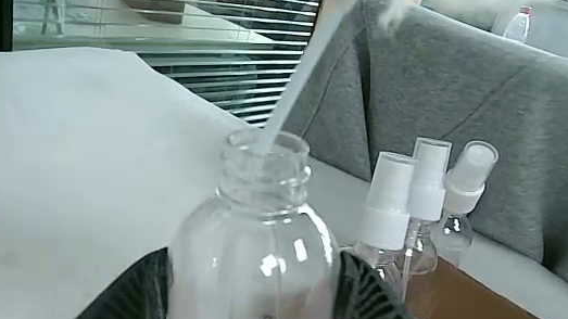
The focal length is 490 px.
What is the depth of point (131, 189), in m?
0.407
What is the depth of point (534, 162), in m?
0.400
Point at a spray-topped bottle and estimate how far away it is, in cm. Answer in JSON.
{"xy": [377, 246], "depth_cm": 19.9}
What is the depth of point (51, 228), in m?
0.339
